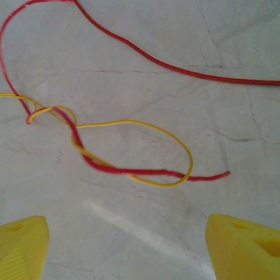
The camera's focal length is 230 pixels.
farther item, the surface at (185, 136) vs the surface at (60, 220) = surface at (60, 220)
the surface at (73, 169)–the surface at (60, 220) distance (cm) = 5.1
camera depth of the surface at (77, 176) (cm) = 20.6
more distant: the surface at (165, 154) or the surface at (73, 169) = surface at (73, 169)
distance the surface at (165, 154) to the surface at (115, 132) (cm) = 4.7
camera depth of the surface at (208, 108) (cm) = 16.8
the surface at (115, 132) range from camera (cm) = 19.4
